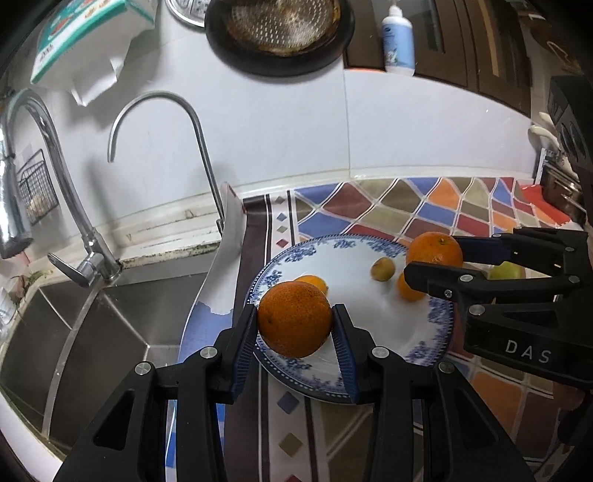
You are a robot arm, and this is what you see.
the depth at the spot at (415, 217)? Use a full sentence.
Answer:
The range from the camera to the spot at (415, 217) is 34.9 cm.
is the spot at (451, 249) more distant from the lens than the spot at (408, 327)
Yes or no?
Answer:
No
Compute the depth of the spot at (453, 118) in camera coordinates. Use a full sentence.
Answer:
The depth at the spot at (453, 118) is 32.9 cm.
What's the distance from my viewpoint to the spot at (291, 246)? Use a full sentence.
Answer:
The spot at (291, 246) appears at a camera distance of 32.4 cm.
